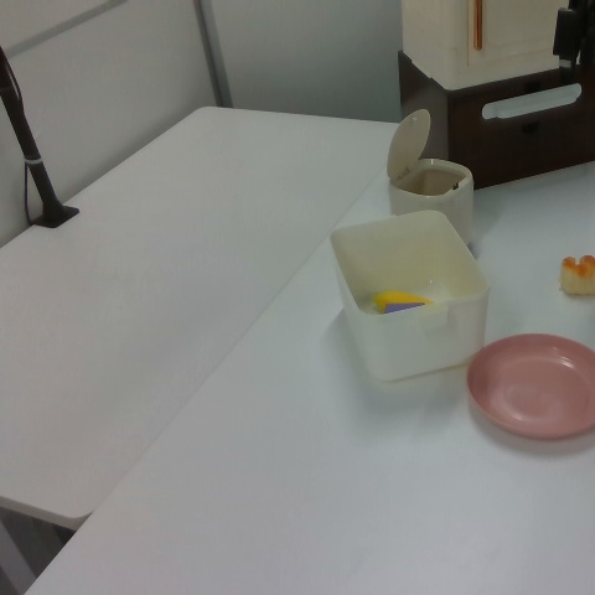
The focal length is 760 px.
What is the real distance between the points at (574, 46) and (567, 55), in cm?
2.6
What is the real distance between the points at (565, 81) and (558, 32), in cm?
7.2
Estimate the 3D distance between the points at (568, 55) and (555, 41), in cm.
2.5
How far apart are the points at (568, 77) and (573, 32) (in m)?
0.067
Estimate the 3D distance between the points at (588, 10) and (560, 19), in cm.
5.8
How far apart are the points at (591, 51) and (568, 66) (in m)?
0.100
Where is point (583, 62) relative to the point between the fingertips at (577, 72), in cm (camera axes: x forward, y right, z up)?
3.1, 1.7, 2.4
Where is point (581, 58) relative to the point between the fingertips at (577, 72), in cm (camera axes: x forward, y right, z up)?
2.9, 1.4, 2.9
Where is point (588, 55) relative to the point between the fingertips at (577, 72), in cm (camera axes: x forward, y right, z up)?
2.2, 2.2, 3.2
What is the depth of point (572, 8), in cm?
101.6
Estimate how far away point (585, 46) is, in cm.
111.6
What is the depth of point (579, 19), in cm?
101.6
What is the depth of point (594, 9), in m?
1.046
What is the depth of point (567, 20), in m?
0.997
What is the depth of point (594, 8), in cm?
104.6
